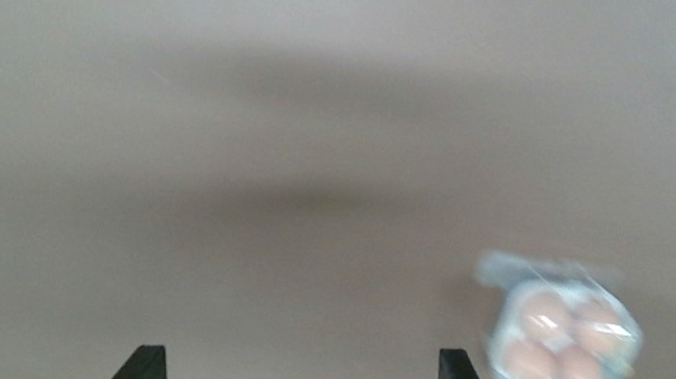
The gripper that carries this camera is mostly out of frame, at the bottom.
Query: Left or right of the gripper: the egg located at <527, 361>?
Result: right
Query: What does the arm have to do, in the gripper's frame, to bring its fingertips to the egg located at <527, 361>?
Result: right by 17.1cm, down by 13.4cm and forward by 28.5cm
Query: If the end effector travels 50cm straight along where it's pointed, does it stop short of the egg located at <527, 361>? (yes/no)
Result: no
